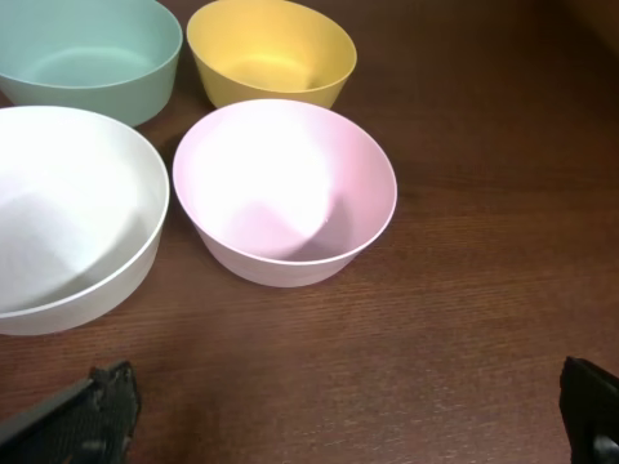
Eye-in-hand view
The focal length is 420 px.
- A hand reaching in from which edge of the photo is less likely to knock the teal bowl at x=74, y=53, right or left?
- right
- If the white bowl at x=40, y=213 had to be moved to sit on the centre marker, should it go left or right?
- right
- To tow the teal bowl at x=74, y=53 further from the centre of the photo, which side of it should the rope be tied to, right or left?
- left
